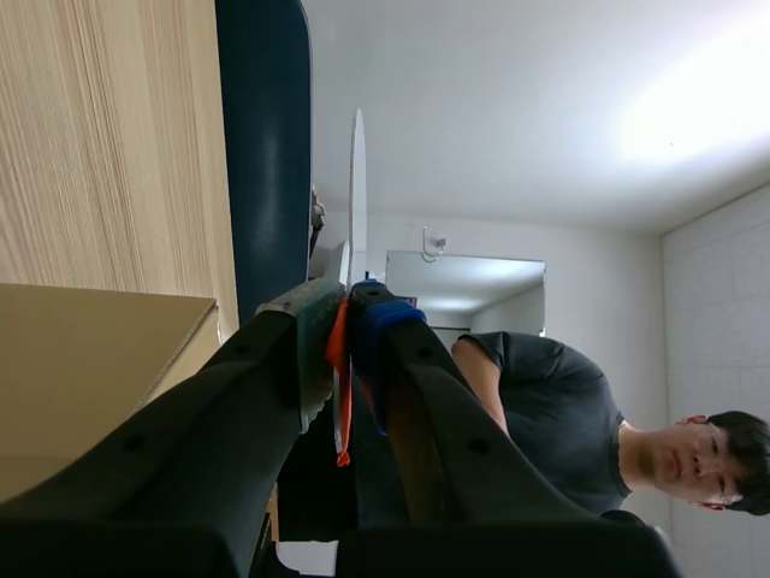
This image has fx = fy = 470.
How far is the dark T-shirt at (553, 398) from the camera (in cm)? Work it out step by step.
True size ≈ 39.5 cm
Endpoints: (521, 334), (609, 510)
Apparent size = √((609 − 521)² + (510 − 334)²) = 197 px
Distance = focal length × true size ÷ apparent size = 470 × 39.5 ÷ 197 = 94.2 cm
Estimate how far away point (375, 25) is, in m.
1.252
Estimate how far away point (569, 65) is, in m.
1.356
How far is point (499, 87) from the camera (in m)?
1.477
